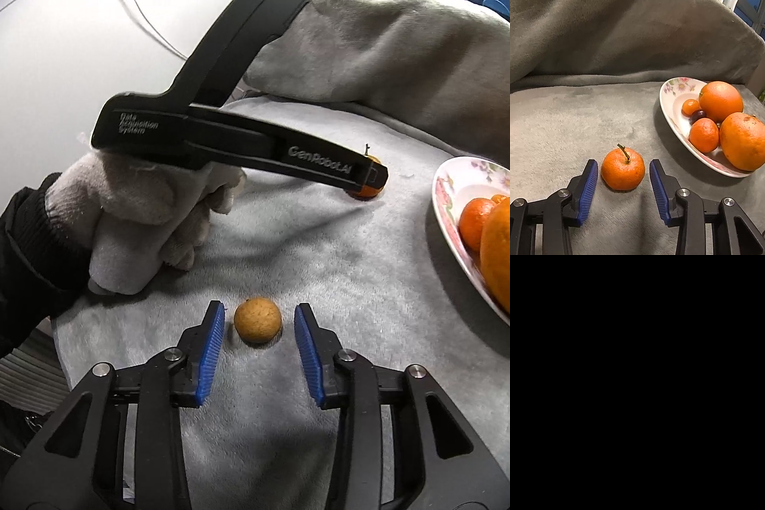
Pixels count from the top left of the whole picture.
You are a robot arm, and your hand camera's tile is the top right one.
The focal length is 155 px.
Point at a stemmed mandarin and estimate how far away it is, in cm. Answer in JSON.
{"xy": [622, 172], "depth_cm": 11.2}
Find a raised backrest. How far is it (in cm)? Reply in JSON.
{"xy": [576, 27], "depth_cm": 15.3}
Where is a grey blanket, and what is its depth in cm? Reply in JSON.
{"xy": [526, 132], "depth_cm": 14.1}
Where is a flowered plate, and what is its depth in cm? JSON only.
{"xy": [668, 97], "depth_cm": 19.5}
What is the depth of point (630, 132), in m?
0.17
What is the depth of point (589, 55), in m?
0.20
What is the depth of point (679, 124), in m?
0.18
